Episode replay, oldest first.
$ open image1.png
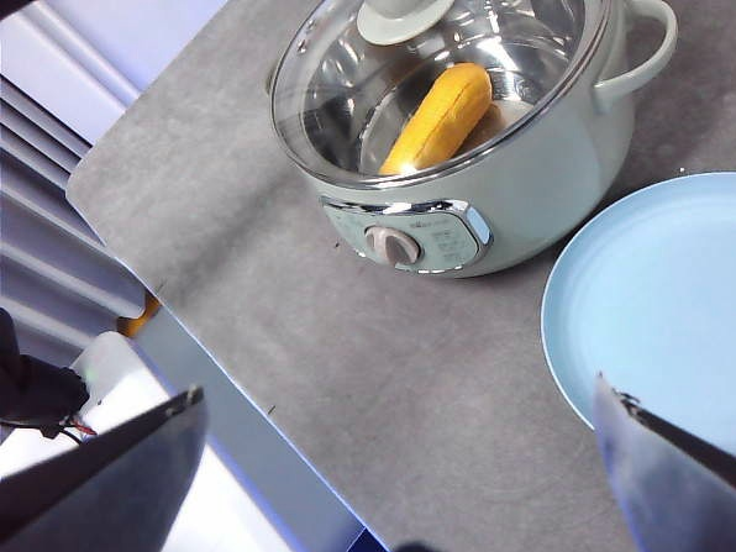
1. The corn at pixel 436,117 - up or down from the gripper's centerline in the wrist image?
up
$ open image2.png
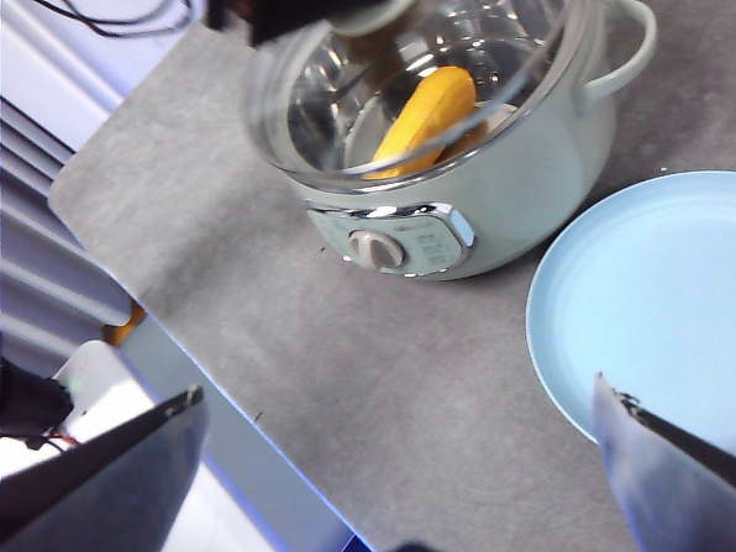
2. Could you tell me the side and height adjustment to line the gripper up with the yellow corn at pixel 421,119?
right: 1.3 cm / up: 4.4 cm
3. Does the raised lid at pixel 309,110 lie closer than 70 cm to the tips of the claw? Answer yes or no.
yes
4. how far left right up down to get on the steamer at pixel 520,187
right: 7.2 cm / up: 1.0 cm
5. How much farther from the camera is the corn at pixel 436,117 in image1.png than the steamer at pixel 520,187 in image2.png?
6.3 cm
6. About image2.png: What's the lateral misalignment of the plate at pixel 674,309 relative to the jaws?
right: 17.4 cm
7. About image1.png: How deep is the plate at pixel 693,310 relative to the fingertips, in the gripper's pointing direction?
21.3 cm
